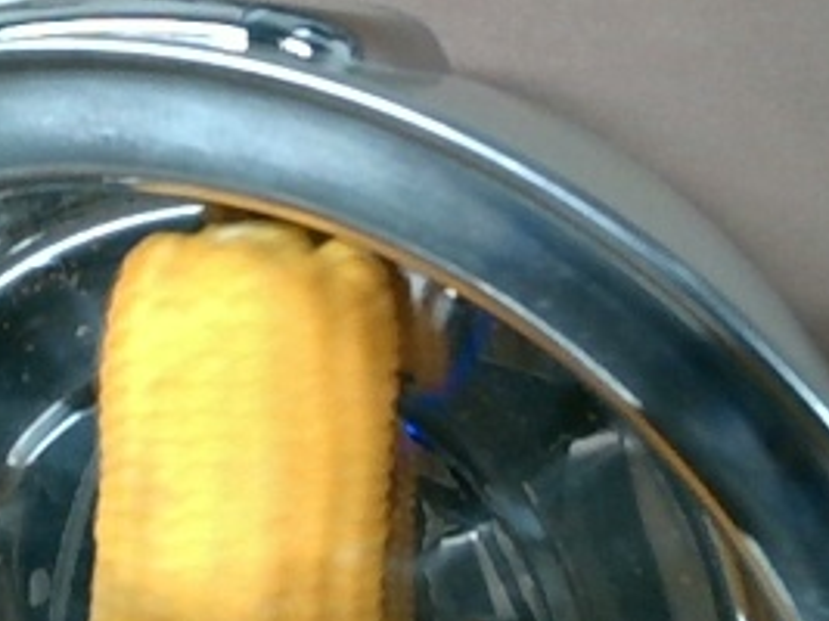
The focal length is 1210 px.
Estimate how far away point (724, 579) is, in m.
0.173
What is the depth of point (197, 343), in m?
0.165
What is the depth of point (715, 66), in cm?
25.5
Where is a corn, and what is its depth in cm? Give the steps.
Position in the image: (253, 594)
Opposite edges: (94, 593), (408, 593)
Apparent size = 408 - 94 = 314 px
Real size ≈ 4.5 cm
Depth = focal length × real size / apparent size = 1210 × 4.5 / 314 = 17.3 cm
